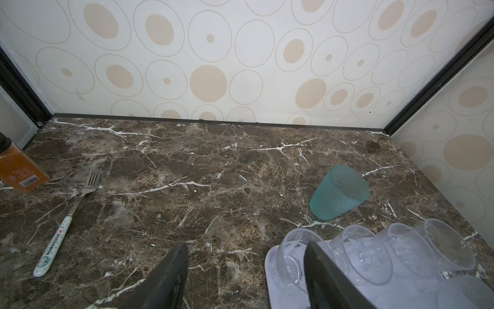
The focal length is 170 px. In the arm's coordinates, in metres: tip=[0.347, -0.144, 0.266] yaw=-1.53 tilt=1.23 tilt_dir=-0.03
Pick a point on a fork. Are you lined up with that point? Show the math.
Fork: pixel (45, 262)
Going straight down, the gripper lands at: (211, 304)
Gap right in the image ≈ -0.255 m
Gap up in the image ≈ 0.045 m
Image right, in the arm's axes = (cos(yaw), sin(yaw)) = (cos(-1.53), sin(-1.53)) = (0.041, -0.999)
Image up, in the arm's axes = (-sin(yaw), cos(yaw)) = (0.999, 0.041)
Move = gap right × image right + gap up × image up = -0.255 × (0.041, -0.999) + 0.045 × (0.999, 0.041) = (0.034, 0.257) m
Goal = tip + move = (0.347, -0.144) + (0.034, 0.257) = (0.381, 0.113) m
Length of the move = √(0.034² + 0.257²) = 0.259 m
Lined up (within 0.02 m)? 0.259 ≥ 0.02, so no
